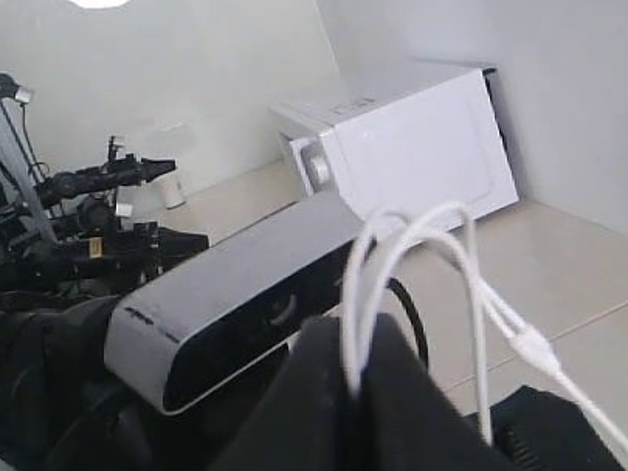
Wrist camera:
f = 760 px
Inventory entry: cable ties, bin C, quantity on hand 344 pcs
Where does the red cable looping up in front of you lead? The cable looping up in front of you is white, not red, and it runs out of view at the lower right.
What's the spatial distance between the white microwave at <410, 135> and pixel <515, 140>? Tell me briefly. Just about 19 cm.
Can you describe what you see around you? The view is tilted, with a silver and black device and a looping cable close in front of you. Behind them, a white boxy appliance sits on a pale surface near a plain light wall. Black robotic arms and a small white cylinder are visible toward the left.
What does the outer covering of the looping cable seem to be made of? Smooth plastic or rubber
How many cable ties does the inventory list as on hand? The inventory lists 344 pcs of cable ties on hand.
